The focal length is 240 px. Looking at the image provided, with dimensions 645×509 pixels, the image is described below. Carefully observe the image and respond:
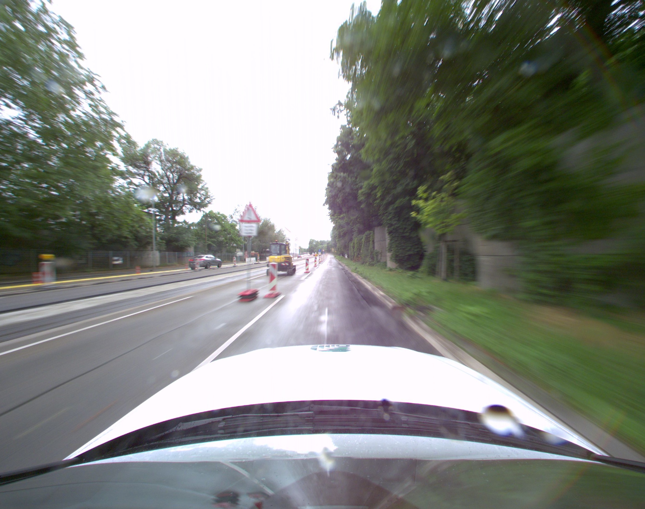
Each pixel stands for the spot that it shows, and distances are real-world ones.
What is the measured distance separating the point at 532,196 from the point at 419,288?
11.8 ft

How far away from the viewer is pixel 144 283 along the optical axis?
13.1 metres

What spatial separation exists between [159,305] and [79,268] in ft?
112

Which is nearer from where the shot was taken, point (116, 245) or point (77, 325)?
point (77, 325)

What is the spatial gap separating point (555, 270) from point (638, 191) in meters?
1.90

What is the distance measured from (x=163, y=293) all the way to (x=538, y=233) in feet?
41.2

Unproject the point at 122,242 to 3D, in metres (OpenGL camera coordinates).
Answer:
(-28.41, 1.51, -33.50)

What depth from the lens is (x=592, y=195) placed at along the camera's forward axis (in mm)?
4312

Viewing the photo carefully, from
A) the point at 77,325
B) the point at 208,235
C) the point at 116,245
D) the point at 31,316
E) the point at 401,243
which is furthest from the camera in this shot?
the point at 208,235

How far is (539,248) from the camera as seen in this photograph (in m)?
4.77

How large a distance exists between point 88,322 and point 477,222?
10.3 metres

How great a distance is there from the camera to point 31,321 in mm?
5872

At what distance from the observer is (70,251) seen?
80.1ft

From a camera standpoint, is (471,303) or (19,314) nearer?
(471,303)

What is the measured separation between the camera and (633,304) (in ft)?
14.4

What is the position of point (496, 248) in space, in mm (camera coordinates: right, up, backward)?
(4548, 127, -6464)

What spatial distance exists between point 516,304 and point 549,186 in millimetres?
2491

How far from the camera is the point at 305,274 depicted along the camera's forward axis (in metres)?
19.1

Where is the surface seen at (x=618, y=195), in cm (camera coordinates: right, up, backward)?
(543, 106, -450)

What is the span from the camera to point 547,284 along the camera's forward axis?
5293 millimetres

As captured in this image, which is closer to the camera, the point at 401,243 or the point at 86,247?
the point at 401,243

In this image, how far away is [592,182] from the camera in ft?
15.4

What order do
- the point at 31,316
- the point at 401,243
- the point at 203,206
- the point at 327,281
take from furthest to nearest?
the point at 203,206 → the point at 401,243 → the point at 327,281 → the point at 31,316
